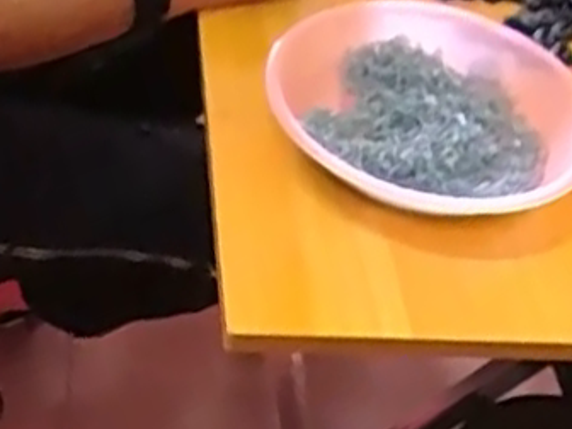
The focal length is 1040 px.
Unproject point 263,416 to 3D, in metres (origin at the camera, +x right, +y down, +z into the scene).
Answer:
(-0.026, 0.233, 1.196)

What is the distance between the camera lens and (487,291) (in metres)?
0.56

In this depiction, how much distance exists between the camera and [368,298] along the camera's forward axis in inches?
21.02

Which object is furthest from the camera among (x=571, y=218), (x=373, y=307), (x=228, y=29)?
(x=228, y=29)

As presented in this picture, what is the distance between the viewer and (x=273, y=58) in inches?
24.32

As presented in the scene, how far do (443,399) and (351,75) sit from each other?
32.5 cm

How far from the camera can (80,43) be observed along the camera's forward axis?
0.65 meters

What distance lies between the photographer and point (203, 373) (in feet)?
3.93

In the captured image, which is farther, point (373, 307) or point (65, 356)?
point (65, 356)

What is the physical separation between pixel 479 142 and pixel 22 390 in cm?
74.8

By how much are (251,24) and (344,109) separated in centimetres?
10.3

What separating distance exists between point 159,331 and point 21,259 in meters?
0.49

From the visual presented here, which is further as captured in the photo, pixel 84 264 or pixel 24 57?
pixel 84 264

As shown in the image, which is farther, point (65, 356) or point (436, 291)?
point (65, 356)

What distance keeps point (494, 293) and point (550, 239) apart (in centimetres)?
6.0

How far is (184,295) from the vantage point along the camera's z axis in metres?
0.79

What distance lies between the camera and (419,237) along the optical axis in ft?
1.92

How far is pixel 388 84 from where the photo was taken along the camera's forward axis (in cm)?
65.7

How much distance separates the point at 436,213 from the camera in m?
0.59

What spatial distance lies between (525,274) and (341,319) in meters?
0.12

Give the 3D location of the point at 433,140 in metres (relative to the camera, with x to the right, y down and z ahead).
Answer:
(0.085, -0.043, 0.617)

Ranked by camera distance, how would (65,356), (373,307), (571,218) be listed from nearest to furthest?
(373,307), (571,218), (65,356)

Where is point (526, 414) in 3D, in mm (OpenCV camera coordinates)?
(192, 160, 849)
